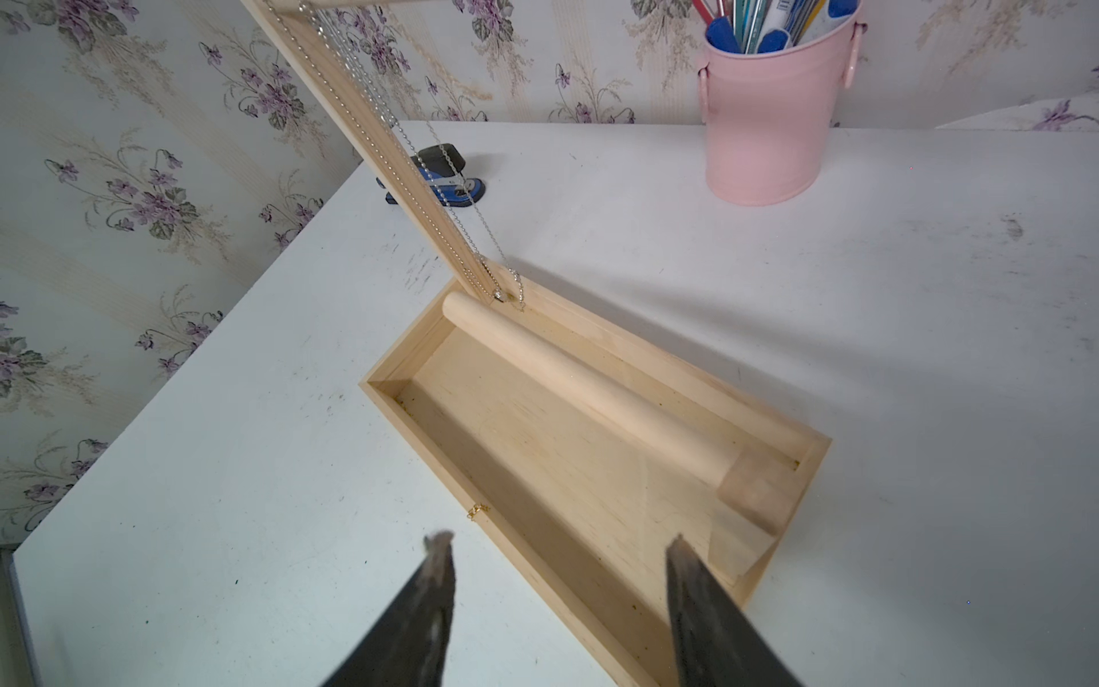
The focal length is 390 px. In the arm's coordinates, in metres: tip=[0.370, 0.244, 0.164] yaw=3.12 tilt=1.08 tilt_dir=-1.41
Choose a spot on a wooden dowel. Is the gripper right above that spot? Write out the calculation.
Wooden dowel: pixel (593, 387)
Spot straight below the gripper: (641, 593)
Gap right in the image ≈ 0.010 m (measured in the arm's xy plane; from this camera angle, the point appears left of the landing spot)
Gap up in the image ≈ 0.049 m
Image right, in the arm's axes = (cos(yaw), sin(yaw)) = (cos(3.12), sin(3.12)) = (-1.000, 0.022)
Image up, in the arm's axes = (-sin(yaw), cos(yaw)) = (-0.022, -1.000)
Move = gap right · image right + gap up · image up = 0.010 · (-1.000, 0.022) + 0.049 · (-0.022, -1.000) = (-0.011, -0.049) m
New position = tip + move = (0.370, 0.244) + (-0.011, -0.049) = (0.359, 0.195) m
Distance to move = √((-0.011)² + (-0.049)²) = 0.050 m
Lined up (within 0.02 m)? 0.050 ≥ 0.02, so no
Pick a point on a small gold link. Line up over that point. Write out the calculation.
Small gold link: pixel (476, 510)
Spot straight below the gripper: (641, 593)
Gap right in the image ≈ -0.091 m
Gap up in the image ≈ 0.039 m
Image right, in the arm's axes = (cos(yaw), sin(yaw)) = (cos(3.12), sin(3.12)) = (-1.000, 0.022)
Image up, in the arm's axes = (-sin(yaw), cos(yaw)) = (-0.022, -1.000)
Move = gap right · image right + gap up · image up = -0.091 · (-1.000, 0.022) + 0.039 · (-0.022, -1.000) = (0.090, -0.041) m
New position = tip + move = (0.370, 0.244) + (0.090, -0.041) = (0.460, 0.203) m
Distance to move = √(0.090² + (-0.041)²) = 0.099 m
Lined up before the move (within 0.02 m)? 0.099 ≥ 0.02, so no
